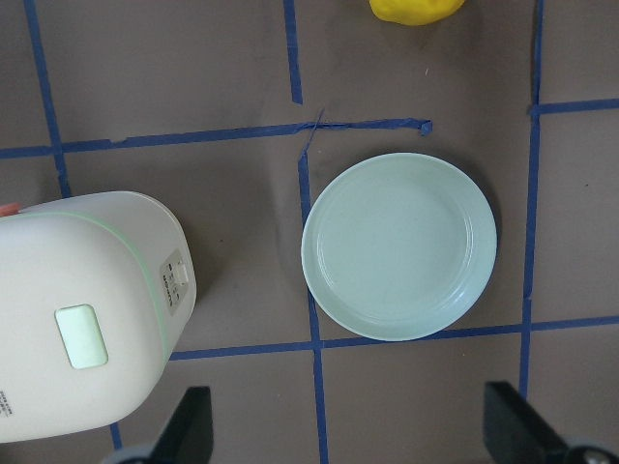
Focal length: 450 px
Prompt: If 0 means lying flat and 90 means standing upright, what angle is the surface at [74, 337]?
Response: 2 deg

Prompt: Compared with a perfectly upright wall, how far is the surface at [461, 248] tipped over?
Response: 79 deg

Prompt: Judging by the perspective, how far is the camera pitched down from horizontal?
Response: 76 deg

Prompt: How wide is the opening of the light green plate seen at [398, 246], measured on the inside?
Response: 7.4 inches

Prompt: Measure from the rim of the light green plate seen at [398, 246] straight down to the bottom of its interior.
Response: 0.6 inches

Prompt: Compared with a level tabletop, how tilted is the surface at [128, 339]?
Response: 28 deg

